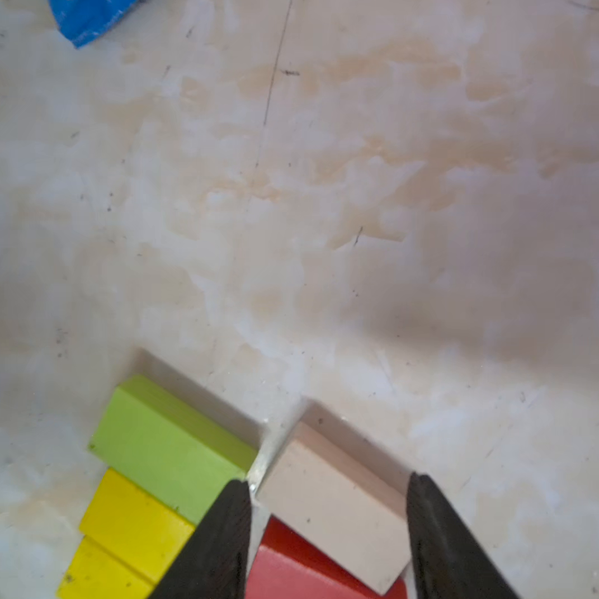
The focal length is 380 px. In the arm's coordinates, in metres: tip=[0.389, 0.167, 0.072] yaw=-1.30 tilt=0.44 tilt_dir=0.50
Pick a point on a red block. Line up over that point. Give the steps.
Red block: at (304, 596)
Going straight down, the gripper lands at: (344, 412)
Error right in the image ≈ -0.014 m
Error up in the image ≈ -0.064 m
Image right, in the arm's axes = (cos(yaw), sin(yaw)) = (cos(-1.30), sin(-1.30)) = (0.267, -0.964)
Image up, in the arm's axes = (-sin(yaw), cos(yaw)) = (0.964, 0.267)
Move = error right · image right + error up · image up = -0.014 · (0.267, -0.964) + (-0.064) · (0.964, 0.267) = (-0.065, -0.004) m
New position = tip + move = (0.389, 0.167) + (-0.065, -0.004) = (0.324, 0.163) m
Length of the move = √((-0.065)² + (-0.004)²) = 0.065 m
Lined up to begin with (within 0.02 m)? 0.065 ≥ 0.02, so no
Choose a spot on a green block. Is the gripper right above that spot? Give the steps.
Green block: at (155, 440)
Going straight down, the gripper lands at: (344, 412)
Error right in the image ≈ -0.073 m
Error up in the image ≈ -0.008 m
Image right, in the arm's axes = (cos(yaw), sin(yaw)) = (cos(-1.30), sin(-1.30)) = (0.267, -0.964)
Image up, in the arm's axes = (-sin(yaw), cos(yaw)) = (0.964, 0.267)
Move = error right · image right + error up · image up = -0.073 · (0.267, -0.964) + (-0.008) · (0.964, 0.267) = (-0.027, 0.068) m
New position = tip + move = (0.389, 0.167) + (-0.027, 0.068) = (0.362, 0.235) m
Length of the move = √((-0.027)² + 0.068²) = 0.073 m
Lined up (within 0.02 m)? 0.073 ≥ 0.02, so no
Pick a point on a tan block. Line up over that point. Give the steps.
Tan block: at (319, 491)
Going straight down, the gripper lands at: (344, 412)
Error right in the image ≈ -0.008 m
Error up in the image ≈ -0.025 m
Image right, in the arm's axes = (cos(yaw), sin(yaw)) = (cos(-1.30), sin(-1.30)) = (0.267, -0.964)
Image up, in the arm's axes = (-sin(yaw), cos(yaw)) = (0.964, 0.267)
Move = error right · image right + error up · image up = -0.008 · (0.267, -0.964) + (-0.025) · (0.964, 0.267) = (-0.026, 0.001) m
New position = tip + move = (0.389, 0.167) + (-0.026, 0.001) = (0.363, 0.168) m
Length of the move = √((-0.026)² + 0.001²) = 0.026 m
Lined up to begin with (within 0.02 m)? 0.026 ≥ 0.02, so no
